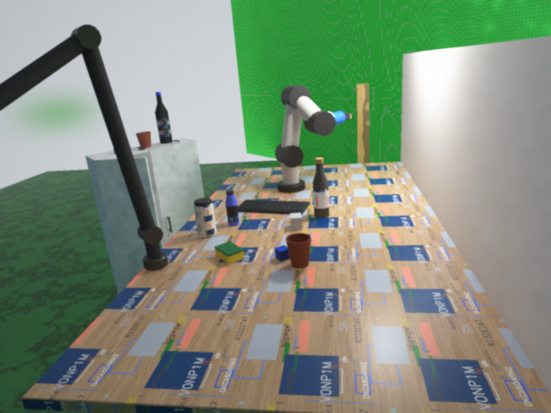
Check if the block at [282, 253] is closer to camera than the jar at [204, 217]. yes
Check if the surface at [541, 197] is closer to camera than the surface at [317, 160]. yes
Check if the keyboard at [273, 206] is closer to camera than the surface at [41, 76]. no
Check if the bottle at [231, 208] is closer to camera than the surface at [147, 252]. no
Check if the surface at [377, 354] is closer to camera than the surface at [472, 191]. yes
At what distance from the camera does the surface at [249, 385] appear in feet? 2.5
